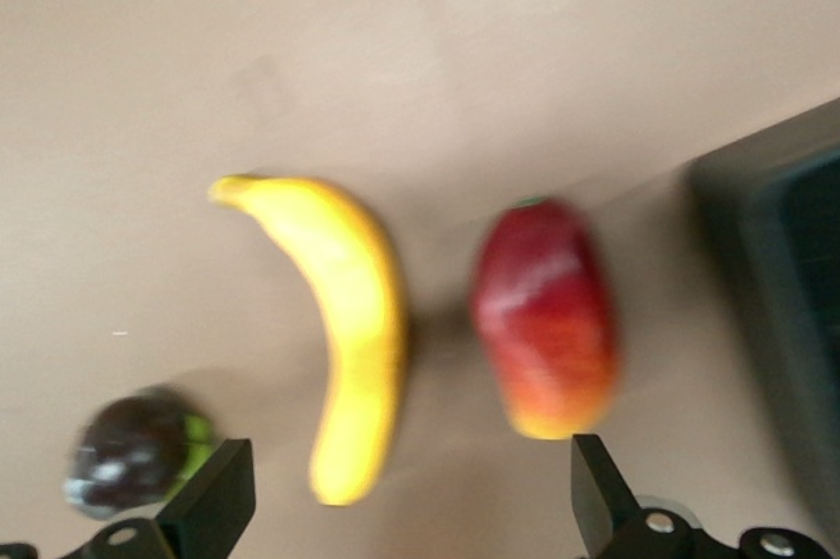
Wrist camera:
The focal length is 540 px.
Across the image, toward the banana seen at (349, 323), which way does the box seen at (808, 280) need to go? Left or right? Answer: Left
Would a 50 mm forward shift leave the gripper's fingertips beyond the box seen at (808, 280)? (yes/no) Answer: No
